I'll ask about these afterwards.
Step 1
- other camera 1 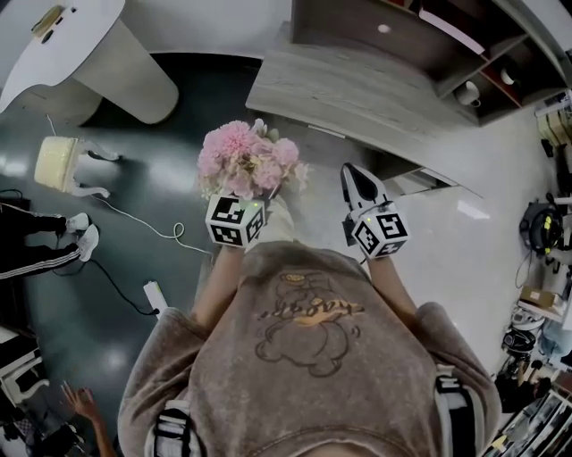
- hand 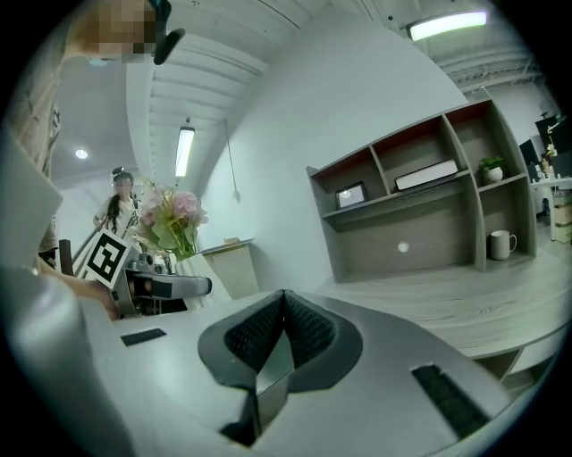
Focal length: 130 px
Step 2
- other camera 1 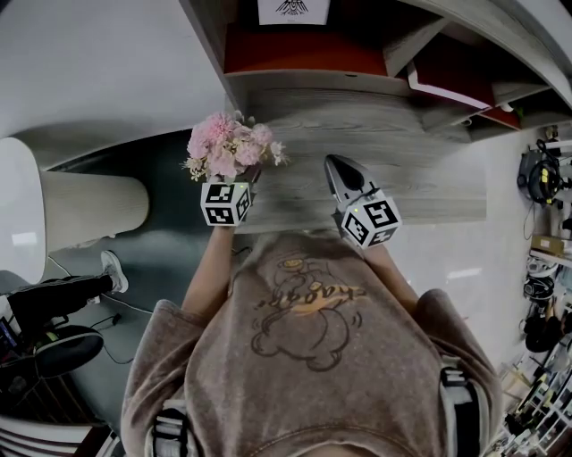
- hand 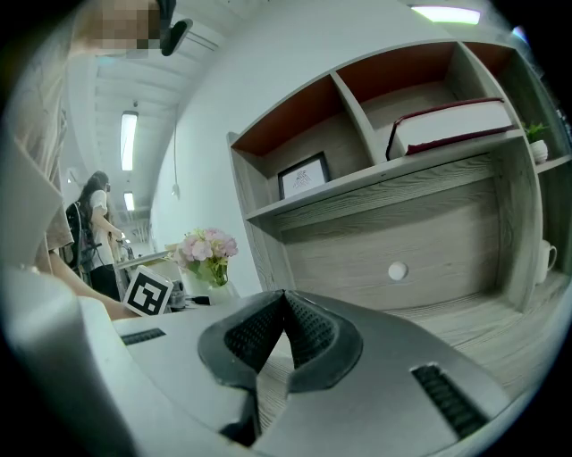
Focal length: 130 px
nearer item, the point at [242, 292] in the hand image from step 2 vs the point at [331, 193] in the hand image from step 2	the point at [331, 193] in the hand image from step 2
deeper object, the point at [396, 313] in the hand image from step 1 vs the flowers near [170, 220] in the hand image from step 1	the point at [396, 313] in the hand image from step 1
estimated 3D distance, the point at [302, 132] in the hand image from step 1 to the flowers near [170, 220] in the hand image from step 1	0.938 m
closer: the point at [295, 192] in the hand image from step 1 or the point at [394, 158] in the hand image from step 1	the point at [394, 158] in the hand image from step 1
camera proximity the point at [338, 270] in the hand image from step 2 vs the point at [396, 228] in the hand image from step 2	the point at [396, 228] in the hand image from step 2
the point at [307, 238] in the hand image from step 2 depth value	0.382 m
